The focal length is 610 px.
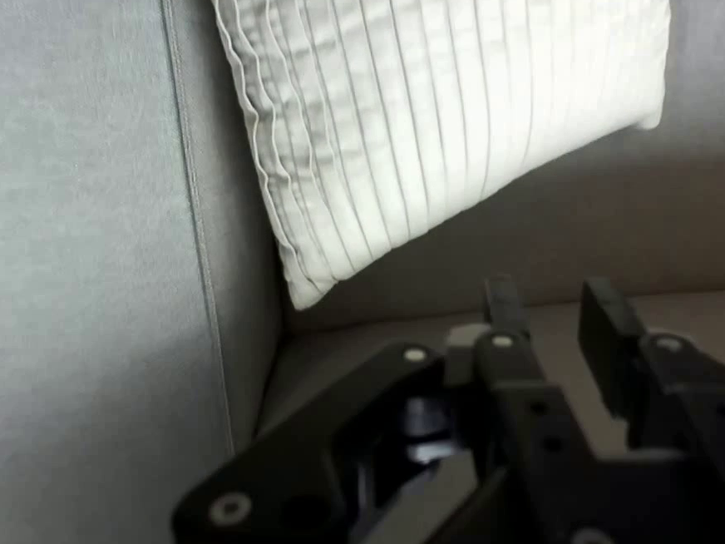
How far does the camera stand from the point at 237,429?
1.269 ft

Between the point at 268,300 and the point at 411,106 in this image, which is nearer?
the point at 411,106

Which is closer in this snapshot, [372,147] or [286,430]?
[286,430]

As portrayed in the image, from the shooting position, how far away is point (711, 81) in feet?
1.429

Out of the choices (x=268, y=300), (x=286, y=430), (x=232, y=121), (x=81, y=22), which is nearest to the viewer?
(x=286, y=430)

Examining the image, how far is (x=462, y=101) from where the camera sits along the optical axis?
35.0 centimetres

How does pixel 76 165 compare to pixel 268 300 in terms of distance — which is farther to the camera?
pixel 268 300

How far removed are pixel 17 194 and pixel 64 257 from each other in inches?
1.51

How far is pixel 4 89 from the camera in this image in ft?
1.030

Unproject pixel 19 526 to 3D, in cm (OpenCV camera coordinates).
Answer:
(-20.2, 15.1, 39.0)

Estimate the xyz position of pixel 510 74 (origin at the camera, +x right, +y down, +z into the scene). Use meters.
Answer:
(0.087, -0.116, 0.350)

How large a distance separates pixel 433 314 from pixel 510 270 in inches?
2.78

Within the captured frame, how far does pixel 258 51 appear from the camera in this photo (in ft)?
1.097

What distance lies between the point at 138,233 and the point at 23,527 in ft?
0.645

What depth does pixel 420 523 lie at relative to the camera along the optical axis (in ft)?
0.979

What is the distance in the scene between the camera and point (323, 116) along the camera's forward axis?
0.346 meters

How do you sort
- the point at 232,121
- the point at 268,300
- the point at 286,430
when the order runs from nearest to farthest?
1. the point at 286,430
2. the point at 232,121
3. the point at 268,300

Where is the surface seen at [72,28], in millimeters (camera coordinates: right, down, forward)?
(-139, -118, 310)

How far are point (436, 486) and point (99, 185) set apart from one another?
23.6cm

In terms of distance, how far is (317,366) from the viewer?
1.433 ft

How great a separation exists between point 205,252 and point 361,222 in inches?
3.65

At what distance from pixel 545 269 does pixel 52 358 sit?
0.341m

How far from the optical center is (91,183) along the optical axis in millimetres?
335
